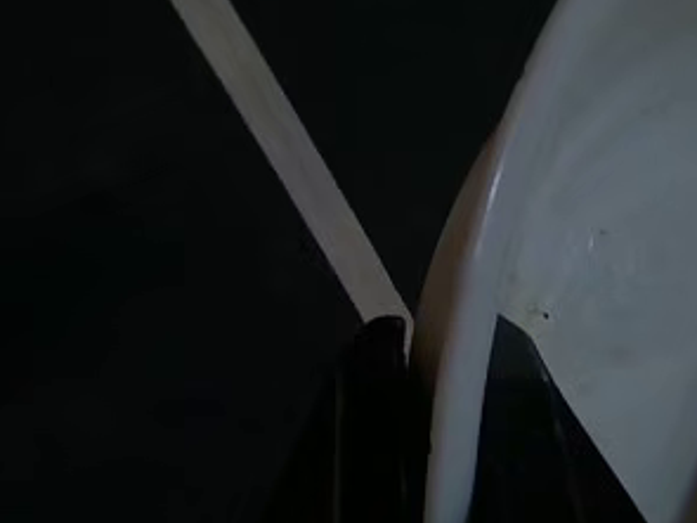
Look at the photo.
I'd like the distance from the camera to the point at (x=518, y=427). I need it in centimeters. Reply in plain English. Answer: The point at (x=518, y=427) sits 7.7 cm from the camera.
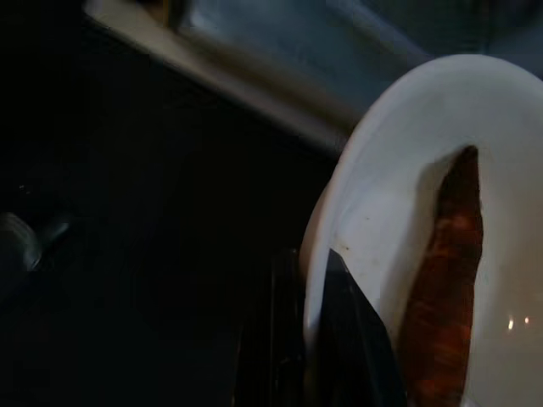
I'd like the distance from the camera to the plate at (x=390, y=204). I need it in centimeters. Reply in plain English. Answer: The plate at (x=390, y=204) sits 12.7 cm from the camera.
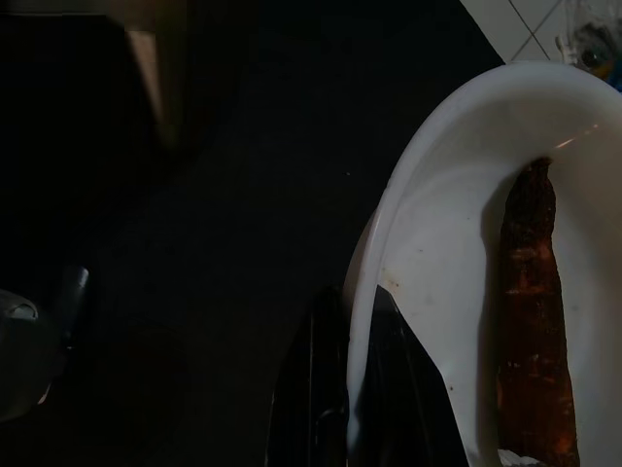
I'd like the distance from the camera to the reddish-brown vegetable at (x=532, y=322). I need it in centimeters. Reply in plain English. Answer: The reddish-brown vegetable at (x=532, y=322) sits 12.2 cm from the camera.
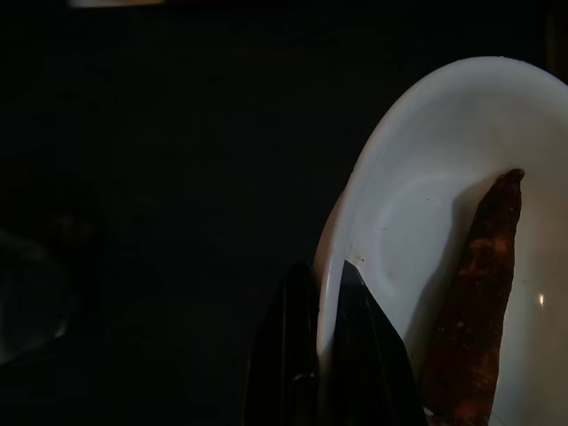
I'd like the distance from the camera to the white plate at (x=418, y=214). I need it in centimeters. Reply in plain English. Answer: The white plate at (x=418, y=214) sits 12.8 cm from the camera.
